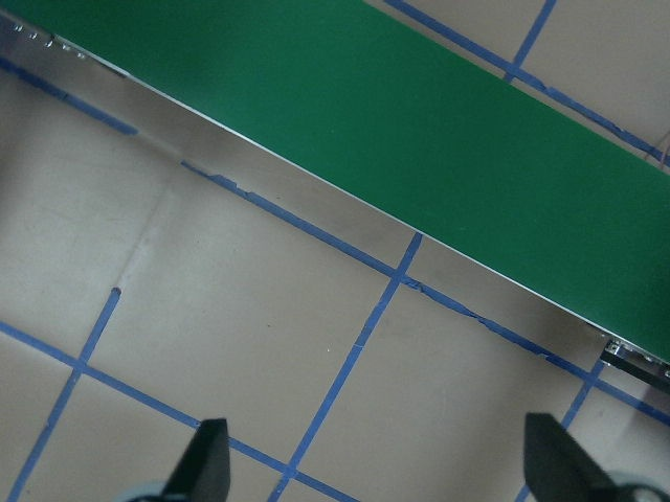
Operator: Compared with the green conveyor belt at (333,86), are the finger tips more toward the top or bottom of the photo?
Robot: bottom
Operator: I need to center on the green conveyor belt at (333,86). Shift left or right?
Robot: left
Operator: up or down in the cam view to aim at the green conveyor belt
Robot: up
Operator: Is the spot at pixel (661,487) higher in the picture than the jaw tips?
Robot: nope
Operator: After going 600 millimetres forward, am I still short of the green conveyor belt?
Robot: nope
